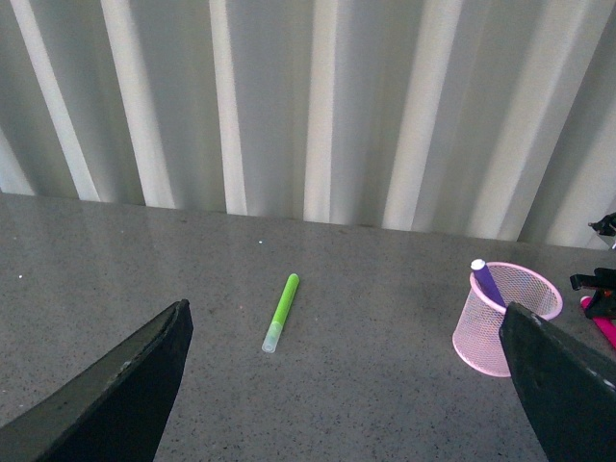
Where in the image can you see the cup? (x=476, y=341)
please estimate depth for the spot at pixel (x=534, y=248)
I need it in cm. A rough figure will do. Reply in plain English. The z-distance from the camera to the spot at pixel (x=534, y=248) is 66 cm.
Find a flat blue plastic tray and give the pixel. The camera can't see the flat blue plastic tray from here.
